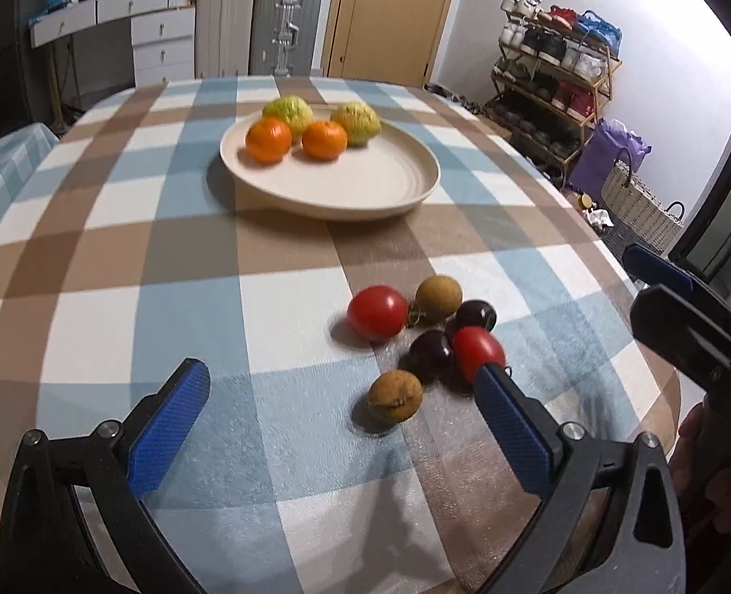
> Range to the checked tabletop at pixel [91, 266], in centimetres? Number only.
15.6
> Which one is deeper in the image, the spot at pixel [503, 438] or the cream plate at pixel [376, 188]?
cream plate at pixel [376, 188]
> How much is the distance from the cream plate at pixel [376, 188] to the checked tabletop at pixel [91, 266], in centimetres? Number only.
23.6
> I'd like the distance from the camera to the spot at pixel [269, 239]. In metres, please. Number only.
0.207
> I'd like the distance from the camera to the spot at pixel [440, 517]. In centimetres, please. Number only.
12.3
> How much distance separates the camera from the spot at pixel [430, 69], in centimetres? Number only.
218.5
